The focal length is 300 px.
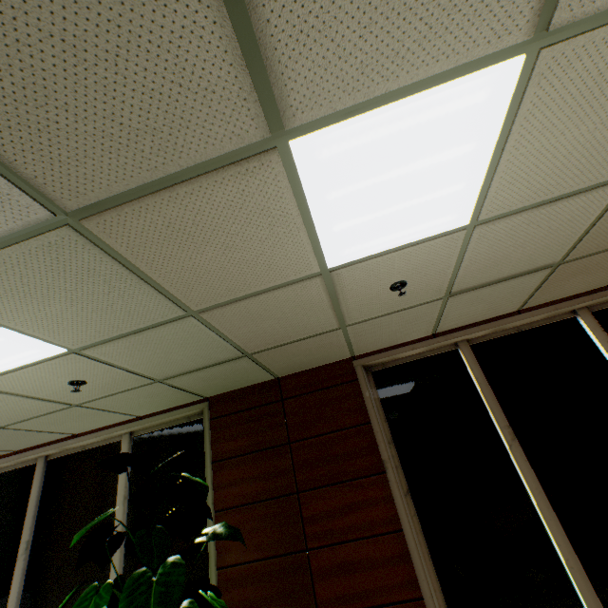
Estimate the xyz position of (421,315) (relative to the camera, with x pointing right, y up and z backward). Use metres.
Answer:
(1.20, -0.12, -3.12)

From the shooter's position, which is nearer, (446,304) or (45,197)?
(45,197)

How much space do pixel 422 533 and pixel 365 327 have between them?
6.96 ft

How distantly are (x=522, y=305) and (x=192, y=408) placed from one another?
4246 millimetres

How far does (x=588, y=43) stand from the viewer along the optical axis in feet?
3.79

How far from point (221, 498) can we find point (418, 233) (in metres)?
3.49

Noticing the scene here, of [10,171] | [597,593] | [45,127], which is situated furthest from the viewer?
[597,593]

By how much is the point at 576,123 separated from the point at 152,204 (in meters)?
2.04

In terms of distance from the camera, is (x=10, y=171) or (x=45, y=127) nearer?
(x=45, y=127)

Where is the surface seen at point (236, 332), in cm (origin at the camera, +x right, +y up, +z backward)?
(-58, -24, -259)

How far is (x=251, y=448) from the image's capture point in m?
3.62

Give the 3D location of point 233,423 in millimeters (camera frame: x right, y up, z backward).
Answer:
(-888, -1496, -3814)

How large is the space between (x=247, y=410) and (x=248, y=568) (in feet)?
5.07

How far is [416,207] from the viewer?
1.73 m

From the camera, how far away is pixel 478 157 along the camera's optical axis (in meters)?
1.51

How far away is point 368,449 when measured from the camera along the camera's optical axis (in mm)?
3324

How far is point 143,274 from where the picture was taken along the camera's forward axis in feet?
5.79

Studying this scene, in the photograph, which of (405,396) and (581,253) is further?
(405,396)

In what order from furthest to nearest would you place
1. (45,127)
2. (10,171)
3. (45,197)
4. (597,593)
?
(597,593) > (45,197) > (10,171) > (45,127)

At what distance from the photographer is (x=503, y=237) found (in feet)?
7.13

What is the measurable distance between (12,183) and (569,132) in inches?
97.7

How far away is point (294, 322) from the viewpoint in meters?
2.66

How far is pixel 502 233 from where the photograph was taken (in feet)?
6.99
